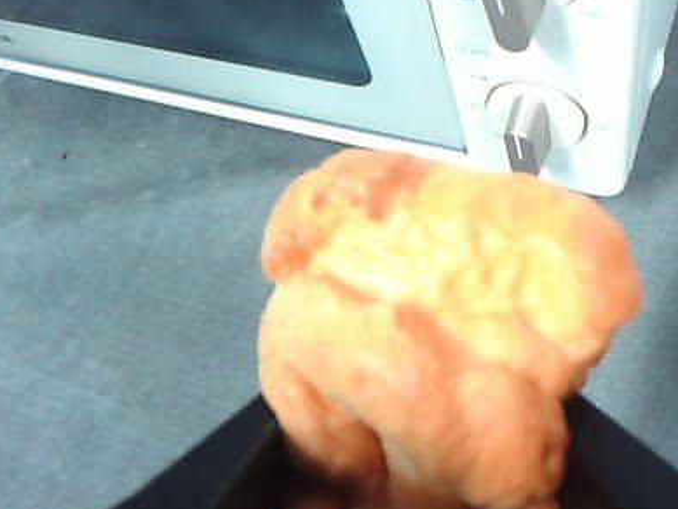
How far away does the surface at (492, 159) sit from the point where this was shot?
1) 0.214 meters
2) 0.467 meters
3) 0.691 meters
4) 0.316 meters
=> 4) 0.316 meters
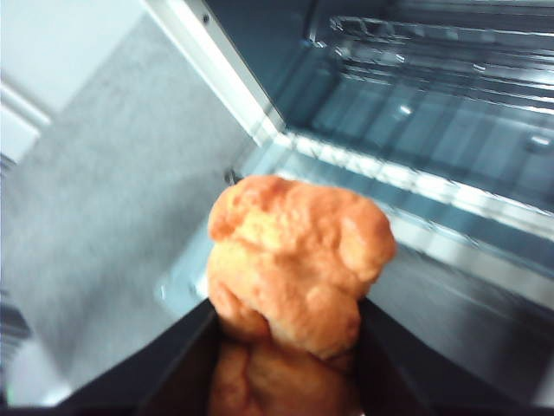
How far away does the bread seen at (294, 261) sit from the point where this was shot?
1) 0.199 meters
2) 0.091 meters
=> 2) 0.091 meters
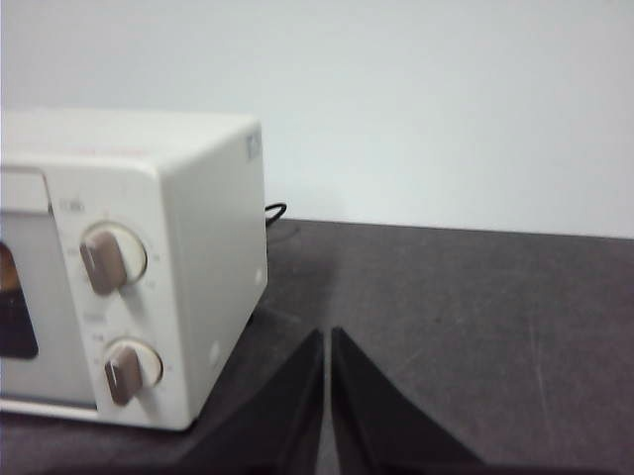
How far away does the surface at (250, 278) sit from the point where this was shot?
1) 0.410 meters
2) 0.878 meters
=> 1) 0.410 meters
